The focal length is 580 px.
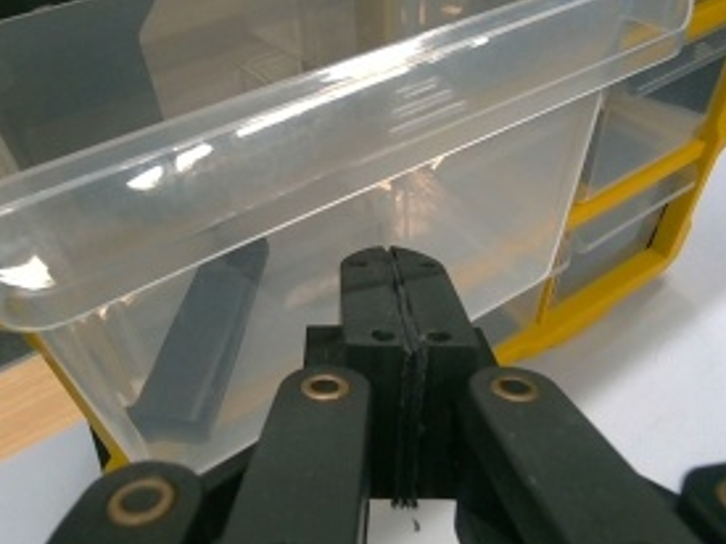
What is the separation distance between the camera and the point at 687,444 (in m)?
0.351

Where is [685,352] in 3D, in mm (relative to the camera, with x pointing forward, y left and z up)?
(398, -216, -54)

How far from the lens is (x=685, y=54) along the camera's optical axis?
283 mm

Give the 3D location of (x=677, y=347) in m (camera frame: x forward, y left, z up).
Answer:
(0.401, -0.213, -0.051)

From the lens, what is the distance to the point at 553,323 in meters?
0.387

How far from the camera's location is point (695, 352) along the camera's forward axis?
1.304ft

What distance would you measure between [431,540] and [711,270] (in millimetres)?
303

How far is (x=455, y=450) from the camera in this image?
0.084 meters

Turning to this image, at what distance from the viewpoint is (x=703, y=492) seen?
0.196 ft

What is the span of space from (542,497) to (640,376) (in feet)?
1.212

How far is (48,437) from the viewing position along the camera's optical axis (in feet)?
1.197

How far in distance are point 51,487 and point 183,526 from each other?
35.4cm

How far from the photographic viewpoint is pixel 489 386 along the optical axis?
0.246 feet

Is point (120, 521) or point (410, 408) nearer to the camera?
point (120, 521)

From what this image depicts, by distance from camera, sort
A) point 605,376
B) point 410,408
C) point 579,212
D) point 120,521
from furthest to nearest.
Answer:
1. point 605,376
2. point 579,212
3. point 410,408
4. point 120,521

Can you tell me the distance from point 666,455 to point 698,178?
6.90 inches

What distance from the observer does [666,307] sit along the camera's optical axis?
42.7 centimetres

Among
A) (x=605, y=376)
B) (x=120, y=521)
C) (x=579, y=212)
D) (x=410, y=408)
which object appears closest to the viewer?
(x=120, y=521)

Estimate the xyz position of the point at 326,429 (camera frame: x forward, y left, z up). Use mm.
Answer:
(65, 4, -18)

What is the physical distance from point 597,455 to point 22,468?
388mm

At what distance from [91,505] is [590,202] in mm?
320

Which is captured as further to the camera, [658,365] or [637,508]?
[658,365]

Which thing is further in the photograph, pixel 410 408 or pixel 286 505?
pixel 410 408
